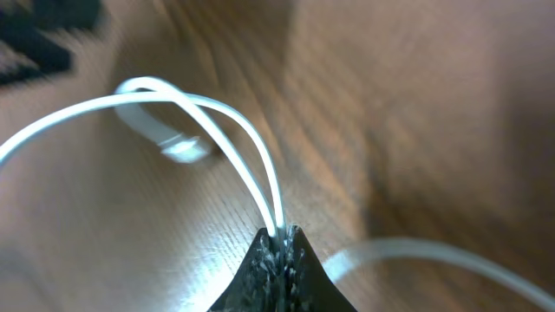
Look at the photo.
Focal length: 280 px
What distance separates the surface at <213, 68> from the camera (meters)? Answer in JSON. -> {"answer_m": 0.204}
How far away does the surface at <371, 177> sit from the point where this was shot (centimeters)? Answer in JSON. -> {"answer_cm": 15.8}
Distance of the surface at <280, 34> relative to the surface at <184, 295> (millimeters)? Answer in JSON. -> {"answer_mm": 181}
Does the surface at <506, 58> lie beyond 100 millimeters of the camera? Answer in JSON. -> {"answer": true}
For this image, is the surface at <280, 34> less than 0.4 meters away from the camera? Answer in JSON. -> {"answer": true}
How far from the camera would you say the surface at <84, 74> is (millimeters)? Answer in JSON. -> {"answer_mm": 237}
